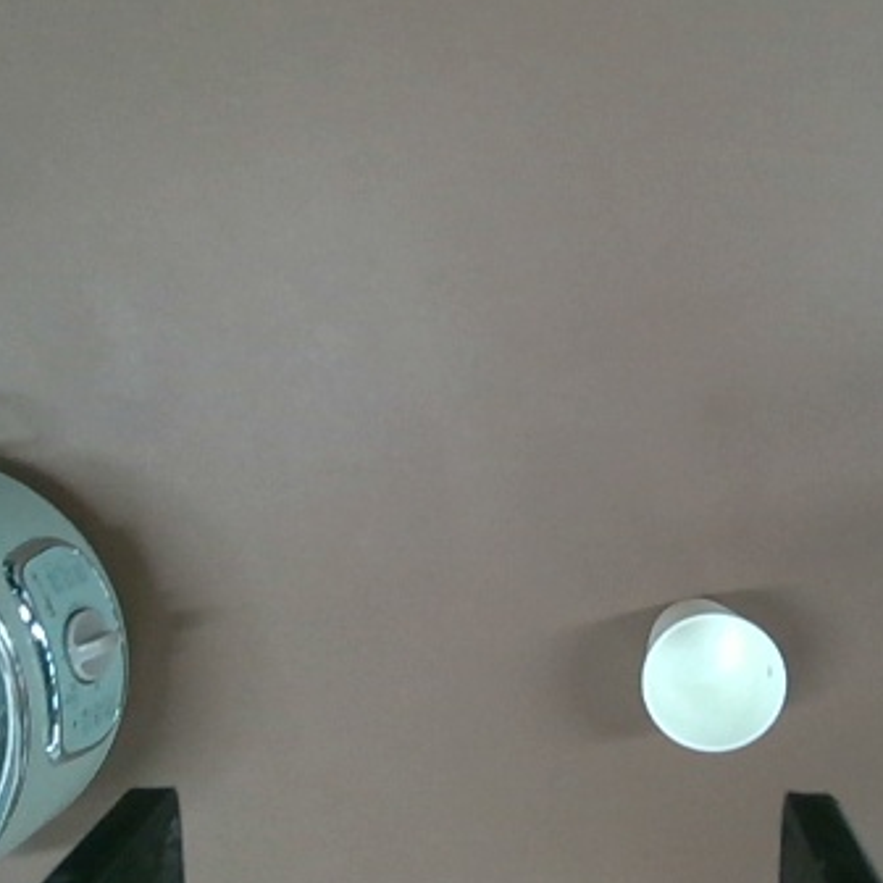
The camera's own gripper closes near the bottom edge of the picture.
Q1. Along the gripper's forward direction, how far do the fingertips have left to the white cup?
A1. Estimated 376 millimeters.

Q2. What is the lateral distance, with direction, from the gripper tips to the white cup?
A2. That's 100 millimeters right.

